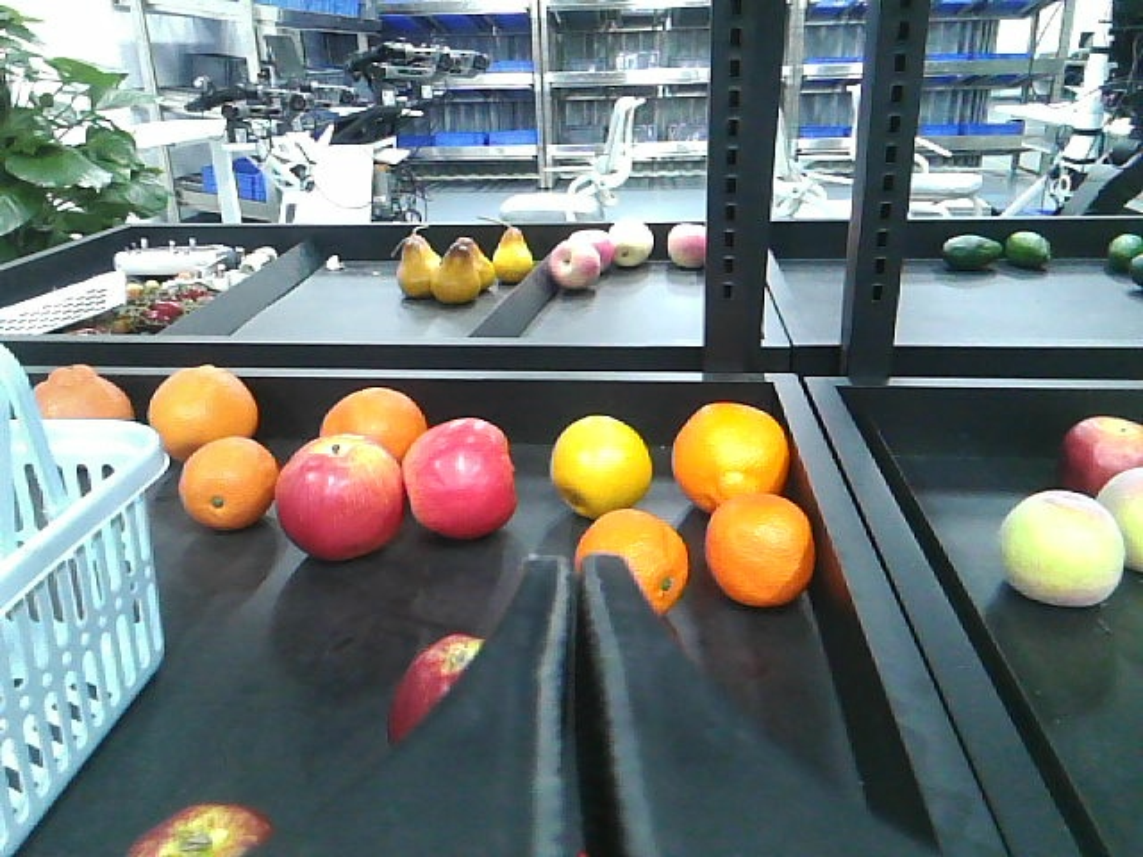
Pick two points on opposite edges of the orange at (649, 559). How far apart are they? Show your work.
Actual size ≈ 7.2 cm
Edges: (589, 527), (686, 580)
Size in the image = √((686 - 589)² + (580 - 527)²) = 111 px
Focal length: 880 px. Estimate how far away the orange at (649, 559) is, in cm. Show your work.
Distance = focal length × actual size / size in the image = 880 × 7.2 / 111 = 57.1 cm
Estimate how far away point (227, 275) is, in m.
1.420
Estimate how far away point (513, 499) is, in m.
0.681
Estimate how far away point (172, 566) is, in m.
0.677
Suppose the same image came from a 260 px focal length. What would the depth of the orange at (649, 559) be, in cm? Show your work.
Distance = focal length × actual size / size in the image = 260 × 7.2 / 111 = 16.9 cm
